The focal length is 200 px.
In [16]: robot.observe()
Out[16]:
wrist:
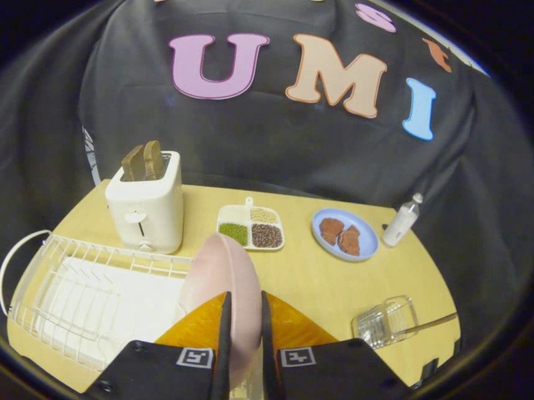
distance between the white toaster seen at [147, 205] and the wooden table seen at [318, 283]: 0.362 m.
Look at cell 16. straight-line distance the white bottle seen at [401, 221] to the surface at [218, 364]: 0.578 m.
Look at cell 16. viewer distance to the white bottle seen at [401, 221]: 0.475 m.
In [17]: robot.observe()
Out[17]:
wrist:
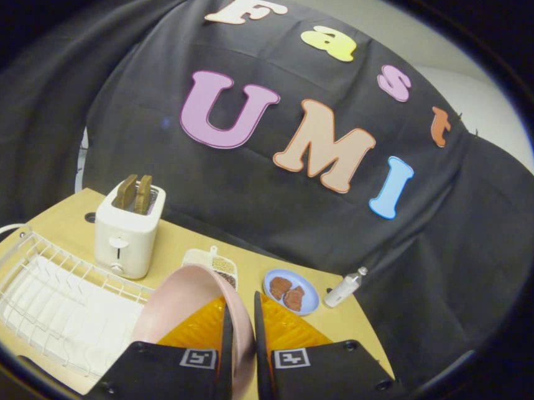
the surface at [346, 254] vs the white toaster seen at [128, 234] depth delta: 0.562 m.
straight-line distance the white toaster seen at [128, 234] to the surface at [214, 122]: 0.538 m.
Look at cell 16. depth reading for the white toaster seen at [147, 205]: 0.283 m.
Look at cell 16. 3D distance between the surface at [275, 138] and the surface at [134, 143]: 0.531 m.
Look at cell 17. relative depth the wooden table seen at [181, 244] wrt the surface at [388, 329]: -0.175 m.
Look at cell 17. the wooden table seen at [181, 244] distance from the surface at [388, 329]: 1.155 m.
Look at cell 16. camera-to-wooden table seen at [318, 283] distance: 0.375 m.
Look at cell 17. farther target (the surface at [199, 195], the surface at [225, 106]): The surface at [199, 195].
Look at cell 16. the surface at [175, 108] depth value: 0.579 m.
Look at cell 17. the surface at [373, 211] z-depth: 0.820 m.
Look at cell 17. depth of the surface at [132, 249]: 0.310 m.
